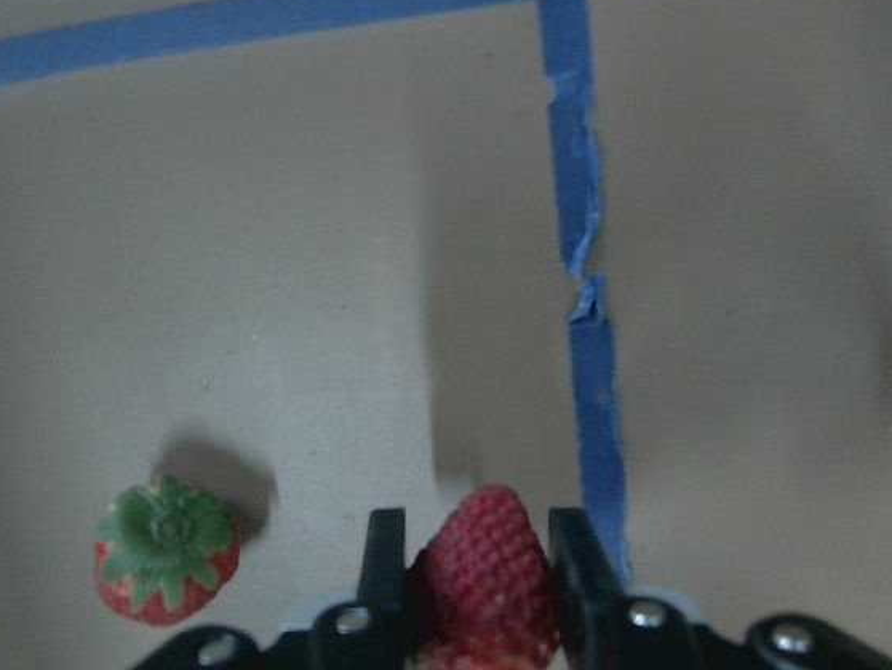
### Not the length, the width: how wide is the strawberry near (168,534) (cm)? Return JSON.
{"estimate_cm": 3}

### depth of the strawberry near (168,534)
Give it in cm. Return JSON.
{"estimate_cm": 17}

